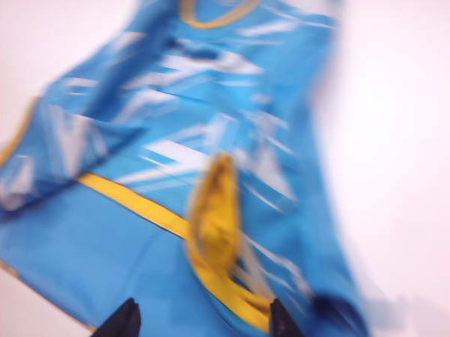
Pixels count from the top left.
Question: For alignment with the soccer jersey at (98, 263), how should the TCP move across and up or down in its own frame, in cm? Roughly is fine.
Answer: left by 12, then down by 15

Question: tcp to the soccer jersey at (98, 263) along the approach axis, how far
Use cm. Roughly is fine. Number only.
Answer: 17

